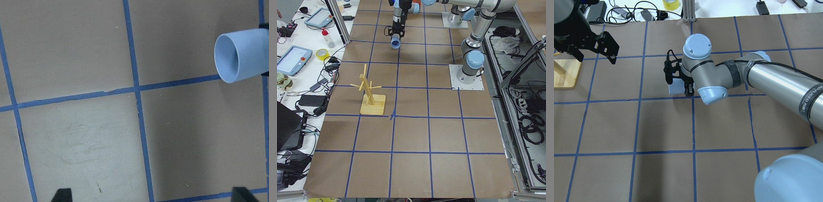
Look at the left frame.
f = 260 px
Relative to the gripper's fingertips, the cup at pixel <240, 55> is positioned 15 cm right, 10 cm up and 27 cm forward.
